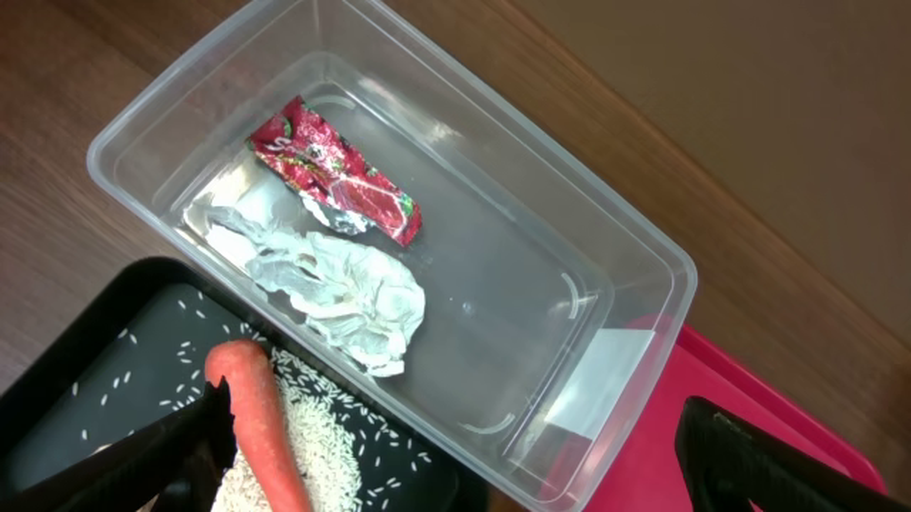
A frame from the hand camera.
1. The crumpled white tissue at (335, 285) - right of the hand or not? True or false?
false
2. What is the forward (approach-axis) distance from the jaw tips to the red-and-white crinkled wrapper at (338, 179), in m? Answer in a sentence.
Counting only the direction the gripper points, the red-and-white crinkled wrapper at (338, 179) is ahead of the jaw tips by 0.26 metres.
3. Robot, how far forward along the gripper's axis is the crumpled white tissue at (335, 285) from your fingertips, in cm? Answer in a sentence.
Ignoring sideways offset, the crumpled white tissue at (335, 285) is ahead of the fingertips along the gripper's pointing direction by 20 centimetres.
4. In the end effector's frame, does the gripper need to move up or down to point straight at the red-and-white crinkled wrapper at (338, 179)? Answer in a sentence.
In the end effector's frame, the vertical direction toward the red-and-white crinkled wrapper at (338, 179) is down.
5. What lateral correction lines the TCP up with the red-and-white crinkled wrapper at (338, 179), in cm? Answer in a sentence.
The TCP must translate sideways to align with the red-and-white crinkled wrapper at (338, 179), by 9 centimetres to the left.
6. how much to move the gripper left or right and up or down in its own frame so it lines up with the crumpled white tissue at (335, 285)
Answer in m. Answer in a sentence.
To center the crumpled white tissue at (335, 285) on the tool axis, the gripper moves 0.08 metres to the left and 0.08 metres down.
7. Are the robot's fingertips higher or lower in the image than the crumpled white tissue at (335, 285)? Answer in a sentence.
In the image, the robot's fingertips appear lower than the crumpled white tissue at (335, 285).
